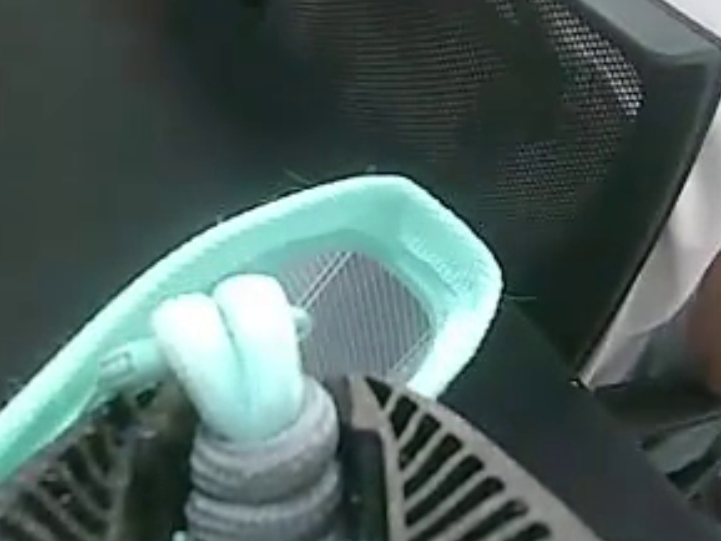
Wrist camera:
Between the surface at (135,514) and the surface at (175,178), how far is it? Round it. roughly 36 centimetres
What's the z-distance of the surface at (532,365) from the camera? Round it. Maybe 49 centimetres.
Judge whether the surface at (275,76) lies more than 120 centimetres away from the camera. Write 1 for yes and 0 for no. 0
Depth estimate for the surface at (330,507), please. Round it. I'd say 12 centimetres.
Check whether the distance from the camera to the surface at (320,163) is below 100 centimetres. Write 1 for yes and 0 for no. 1
